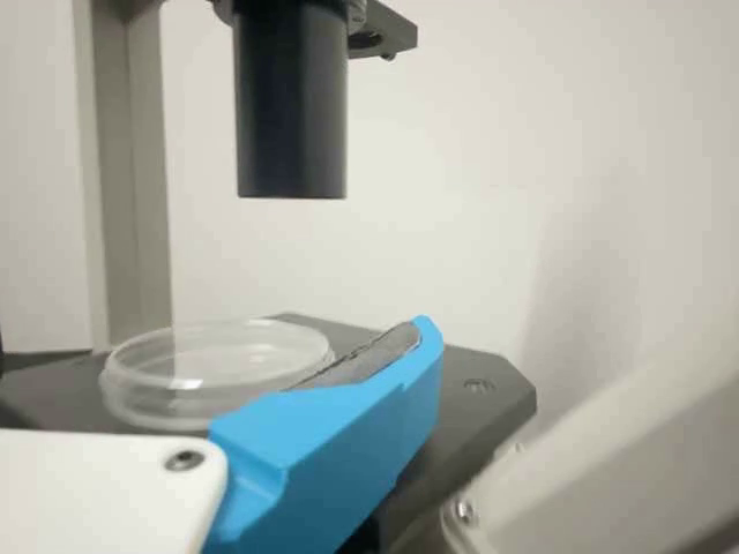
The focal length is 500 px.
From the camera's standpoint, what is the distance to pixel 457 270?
1.348ft

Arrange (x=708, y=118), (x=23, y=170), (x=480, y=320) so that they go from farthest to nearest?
(x=23, y=170), (x=480, y=320), (x=708, y=118)

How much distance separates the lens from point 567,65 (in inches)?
13.48

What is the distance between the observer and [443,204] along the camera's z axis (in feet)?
1.355

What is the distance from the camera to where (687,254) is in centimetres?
30.5

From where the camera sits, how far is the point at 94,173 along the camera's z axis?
277 millimetres

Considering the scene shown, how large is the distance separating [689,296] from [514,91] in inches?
7.08

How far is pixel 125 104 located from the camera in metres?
0.275

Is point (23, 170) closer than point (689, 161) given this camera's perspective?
No

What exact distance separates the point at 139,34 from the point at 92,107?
4.7 centimetres

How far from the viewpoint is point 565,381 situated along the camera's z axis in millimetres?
358

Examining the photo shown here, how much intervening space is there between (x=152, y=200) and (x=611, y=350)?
306mm

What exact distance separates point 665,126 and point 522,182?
94 mm

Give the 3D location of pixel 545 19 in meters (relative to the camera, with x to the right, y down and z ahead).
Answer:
(0.120, -0.176, 0.347)

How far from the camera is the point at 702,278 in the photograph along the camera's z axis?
29.9 centimetres

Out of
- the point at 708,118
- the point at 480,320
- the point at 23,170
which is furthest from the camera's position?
the point at 23,170

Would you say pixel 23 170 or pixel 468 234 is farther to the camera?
pixel 23 170

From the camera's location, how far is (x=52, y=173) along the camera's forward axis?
2.779ft

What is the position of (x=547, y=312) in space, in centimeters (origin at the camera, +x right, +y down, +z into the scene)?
(13.0, 2.7, 36.8)

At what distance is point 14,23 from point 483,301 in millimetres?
862

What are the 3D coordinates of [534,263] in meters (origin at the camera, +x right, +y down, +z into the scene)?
(0.121, -0.009, 0.372)

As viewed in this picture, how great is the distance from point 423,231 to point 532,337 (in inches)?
4.93
